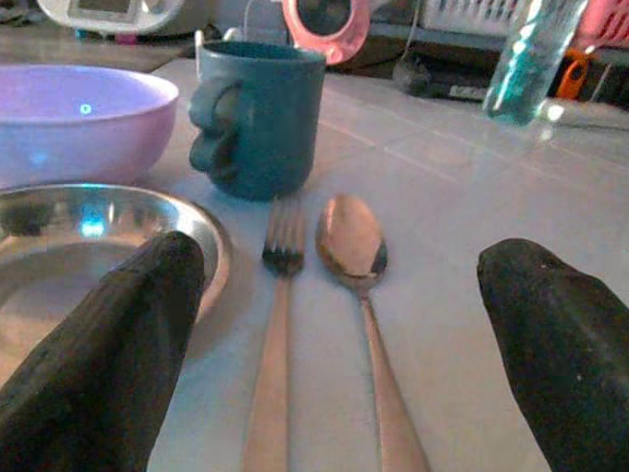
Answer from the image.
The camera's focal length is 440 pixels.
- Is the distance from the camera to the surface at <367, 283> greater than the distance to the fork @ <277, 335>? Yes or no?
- yes
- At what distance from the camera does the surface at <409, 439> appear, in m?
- roughly 0.150 metres
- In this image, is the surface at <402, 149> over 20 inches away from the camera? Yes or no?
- no
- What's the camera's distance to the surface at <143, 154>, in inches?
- roughly 9.3 inches
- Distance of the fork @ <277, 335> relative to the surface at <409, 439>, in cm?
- roughly 6.4 centimetres
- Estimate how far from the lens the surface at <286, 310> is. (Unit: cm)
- roughly 20.1 centimetres
